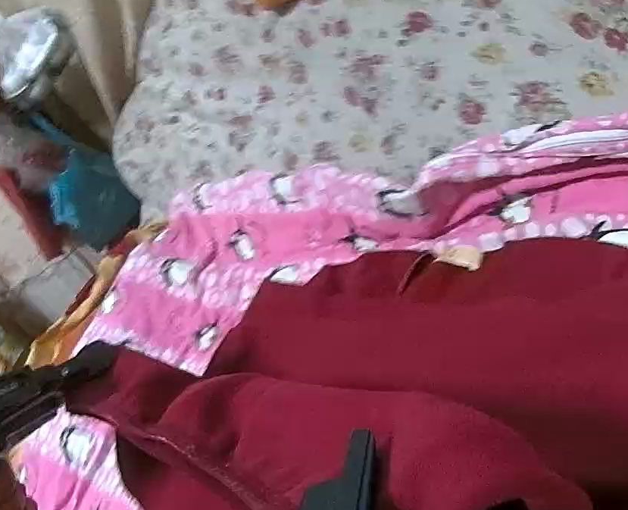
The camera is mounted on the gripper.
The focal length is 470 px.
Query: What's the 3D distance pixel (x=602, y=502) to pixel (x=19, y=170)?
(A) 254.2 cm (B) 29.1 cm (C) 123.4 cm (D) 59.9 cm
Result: (C) 123.4 cm
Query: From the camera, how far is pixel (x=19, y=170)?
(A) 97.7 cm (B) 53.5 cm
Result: (A) 97.7 cm
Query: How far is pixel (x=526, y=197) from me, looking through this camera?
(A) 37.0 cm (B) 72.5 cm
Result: (A) 37.0 cm
